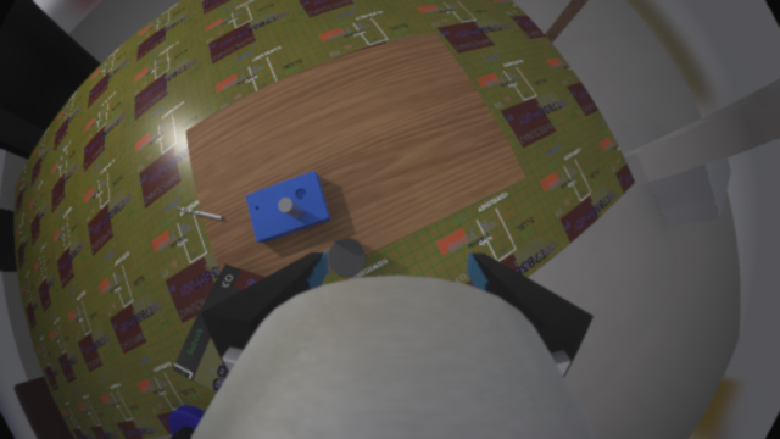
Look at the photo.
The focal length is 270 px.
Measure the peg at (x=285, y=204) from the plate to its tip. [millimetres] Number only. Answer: 47
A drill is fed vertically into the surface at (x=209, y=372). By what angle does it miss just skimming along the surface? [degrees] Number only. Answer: 51
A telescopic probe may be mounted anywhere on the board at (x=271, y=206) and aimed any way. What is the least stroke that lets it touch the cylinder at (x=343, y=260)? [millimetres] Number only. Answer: 25
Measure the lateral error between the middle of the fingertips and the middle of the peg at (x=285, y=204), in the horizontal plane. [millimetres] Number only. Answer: 92
